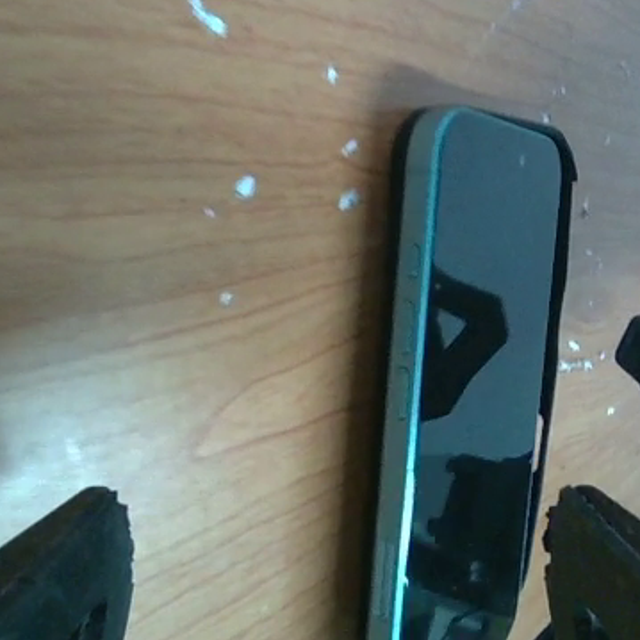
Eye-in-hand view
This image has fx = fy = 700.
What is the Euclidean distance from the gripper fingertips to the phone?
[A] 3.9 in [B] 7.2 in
[A] 3.9 in
